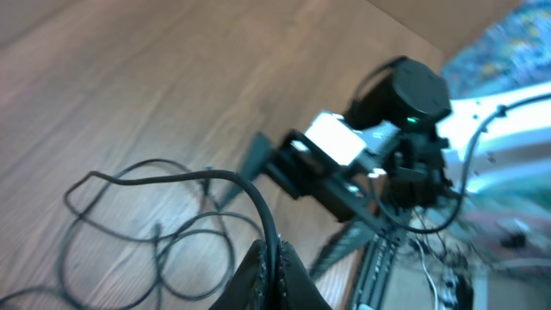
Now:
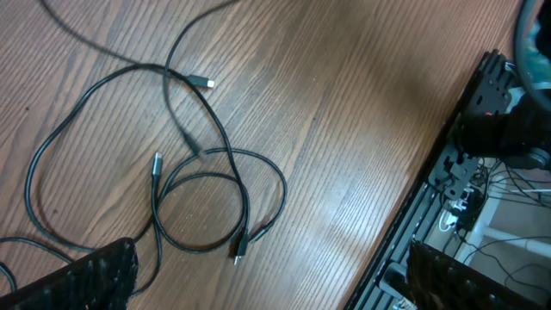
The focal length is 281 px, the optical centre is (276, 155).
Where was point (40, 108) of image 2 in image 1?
[81, 186]
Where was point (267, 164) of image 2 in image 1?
[246, 224]
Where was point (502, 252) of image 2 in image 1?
out of view
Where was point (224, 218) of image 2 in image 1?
[213, 270]
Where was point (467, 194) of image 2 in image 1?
[453, 284]
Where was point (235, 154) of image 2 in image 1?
[222, 218]
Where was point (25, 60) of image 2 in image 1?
[79, 155]
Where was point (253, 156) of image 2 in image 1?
[236, 218]
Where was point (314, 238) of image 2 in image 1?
hidden
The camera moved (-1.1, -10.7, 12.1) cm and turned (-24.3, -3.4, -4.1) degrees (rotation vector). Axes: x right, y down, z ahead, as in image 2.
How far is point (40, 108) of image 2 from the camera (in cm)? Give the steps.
Match in image 1: (81, 186)
Lens distortion: small
With the camera's turn undone = (81, 186) rotated by (24.3, 3.4, 4.1) degrees = (98, 51)
Parallax in x = 98 − 40 = 58 px
Pixels from centre = 98 − 276 = -178 px
Depth = (focal length × move right − pixels from centre × move ahead) / parallax = (281 × (-1.1) − (-178) × 12.1) / 58 = (-309.1 − (-2153.8)) / 58 = 1844.7 / 58 = 31.8 cm
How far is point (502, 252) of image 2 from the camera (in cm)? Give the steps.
Match in image 1: out of view, so can't triangulate
Estimated depth ≈ 148.6 cm
